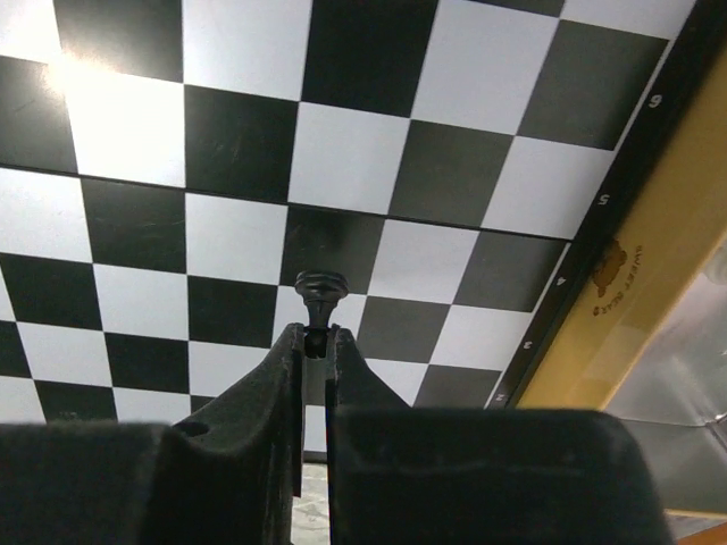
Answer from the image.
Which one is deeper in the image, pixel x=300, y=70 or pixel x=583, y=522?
pixel x=300, y=70

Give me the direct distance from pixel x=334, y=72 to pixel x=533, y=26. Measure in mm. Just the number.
53

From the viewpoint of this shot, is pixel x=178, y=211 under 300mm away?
yes

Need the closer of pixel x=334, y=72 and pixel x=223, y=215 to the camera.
pixel x=334, y=72

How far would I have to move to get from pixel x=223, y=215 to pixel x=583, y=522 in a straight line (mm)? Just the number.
141

